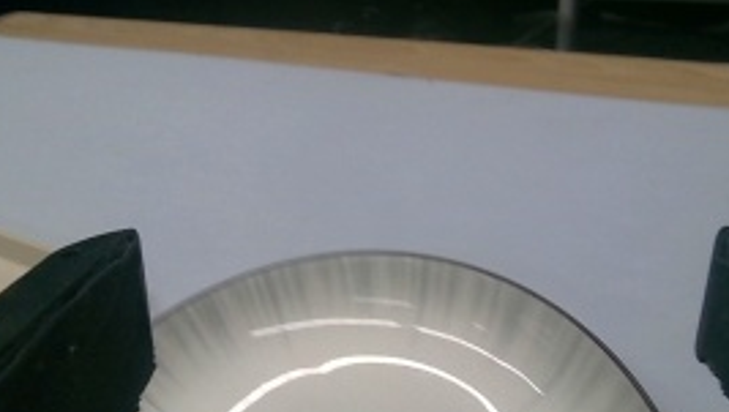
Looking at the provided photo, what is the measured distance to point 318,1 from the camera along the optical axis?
1685 mm

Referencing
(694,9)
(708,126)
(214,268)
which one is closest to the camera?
(214,268)

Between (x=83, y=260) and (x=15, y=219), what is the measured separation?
298 millimetres

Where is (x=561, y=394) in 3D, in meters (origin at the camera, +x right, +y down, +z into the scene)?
(0.060, 0.058, 0.180)

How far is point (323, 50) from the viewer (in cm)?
49.6

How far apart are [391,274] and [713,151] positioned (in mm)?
185

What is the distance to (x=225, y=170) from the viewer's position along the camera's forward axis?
0.339 meters

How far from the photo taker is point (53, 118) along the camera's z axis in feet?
1.388

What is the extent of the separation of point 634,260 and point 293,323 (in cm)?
14.0

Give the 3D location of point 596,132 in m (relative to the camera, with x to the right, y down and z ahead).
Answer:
(0.124, -0.039, 0.316)

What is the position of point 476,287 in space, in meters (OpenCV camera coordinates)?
(0.038, 0.028, 0.203)

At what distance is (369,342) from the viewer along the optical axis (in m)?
0.219

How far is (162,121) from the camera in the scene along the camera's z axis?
1.296 ft

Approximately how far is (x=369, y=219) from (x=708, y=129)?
0.182 meters

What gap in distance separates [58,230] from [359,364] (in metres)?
0.194

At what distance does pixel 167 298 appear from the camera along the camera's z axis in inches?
10.34

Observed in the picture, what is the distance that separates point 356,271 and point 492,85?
0.200m

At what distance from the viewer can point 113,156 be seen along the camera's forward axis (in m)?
0.367

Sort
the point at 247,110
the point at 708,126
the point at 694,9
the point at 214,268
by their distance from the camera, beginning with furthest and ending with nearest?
the point at 694,9 → the point at 247,110 → the point at 708,126 → the point at 214,268

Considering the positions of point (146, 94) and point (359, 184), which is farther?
point (146, 94)

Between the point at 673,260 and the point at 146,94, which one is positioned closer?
the point at 673,260

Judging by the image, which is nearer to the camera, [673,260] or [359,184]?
[673,260]

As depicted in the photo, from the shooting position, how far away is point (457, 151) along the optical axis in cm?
32.1
